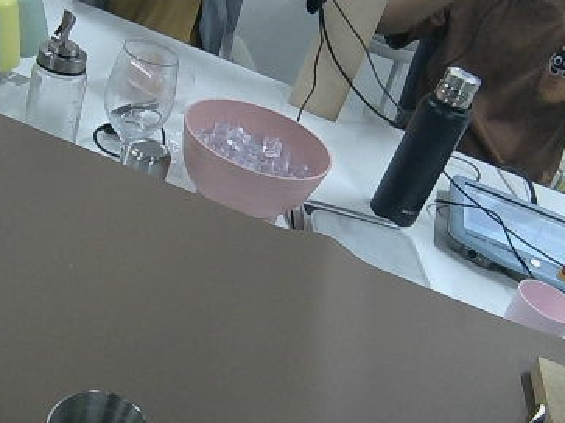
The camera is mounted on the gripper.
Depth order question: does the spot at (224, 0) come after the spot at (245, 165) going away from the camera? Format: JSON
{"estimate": true}
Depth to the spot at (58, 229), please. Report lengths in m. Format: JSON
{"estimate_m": 0.609}
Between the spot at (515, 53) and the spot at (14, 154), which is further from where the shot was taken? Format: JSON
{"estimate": "spot at (515, 53)"}
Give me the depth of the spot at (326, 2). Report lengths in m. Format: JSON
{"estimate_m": 1.228}
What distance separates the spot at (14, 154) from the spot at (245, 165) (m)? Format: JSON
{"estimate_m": 0.300}
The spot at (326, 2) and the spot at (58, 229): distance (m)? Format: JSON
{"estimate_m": 0.765}
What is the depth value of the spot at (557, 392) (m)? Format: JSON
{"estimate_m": 0.635}
